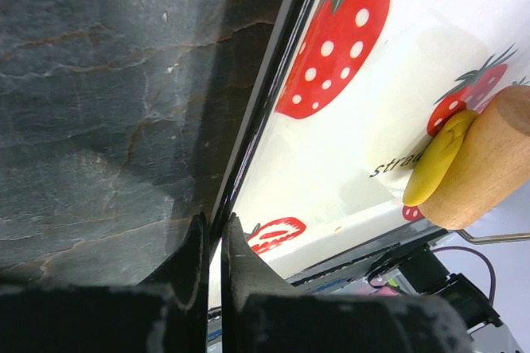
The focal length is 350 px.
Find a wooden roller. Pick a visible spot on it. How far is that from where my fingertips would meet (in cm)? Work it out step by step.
Where the fingertips would meet: at (215, 221), depth: about 14.9 cm
Wooden roller: at (504, 153), depth: about 18.5 cm
Forward = object depth - fingertip depth = 18.5 - 14.9 = 3.6 cm
Right of the fingertips: about 15.6 cm
Down from the fingertips: about -3.2 cm
Total distance = sqrt(forward^2 + right^2 + down^2) = sqrt(3.6^2 + 15.6^2 + (-3.2)^2) = 16.3 cm
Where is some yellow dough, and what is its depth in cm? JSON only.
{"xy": [441, 151], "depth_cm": 21.0}
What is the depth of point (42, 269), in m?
0.138
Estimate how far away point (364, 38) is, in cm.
11.3
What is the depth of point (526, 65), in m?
0.192
